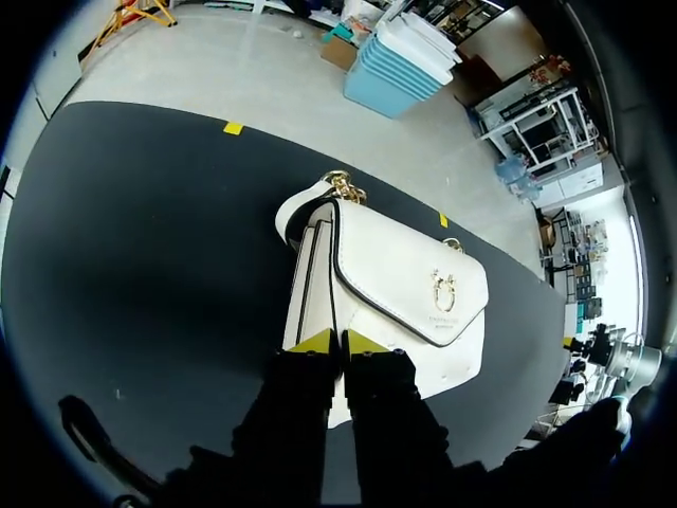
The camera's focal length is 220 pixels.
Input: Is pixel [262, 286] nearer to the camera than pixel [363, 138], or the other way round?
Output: pixel [262, 286]
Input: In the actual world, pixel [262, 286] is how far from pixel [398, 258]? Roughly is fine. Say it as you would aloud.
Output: one hundred two millimetres
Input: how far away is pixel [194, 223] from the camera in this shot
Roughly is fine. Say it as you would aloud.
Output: one hundred forty-eight millimetres
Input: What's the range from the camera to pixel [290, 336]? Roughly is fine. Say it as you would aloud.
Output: one hundred twenty-eight millimetres
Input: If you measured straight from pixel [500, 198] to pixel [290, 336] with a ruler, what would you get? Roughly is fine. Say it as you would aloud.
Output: three thousand one hundred sixty-seven millimetres
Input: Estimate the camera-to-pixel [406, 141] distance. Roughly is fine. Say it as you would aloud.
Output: one thousand five hundred twenty-seven millimetres
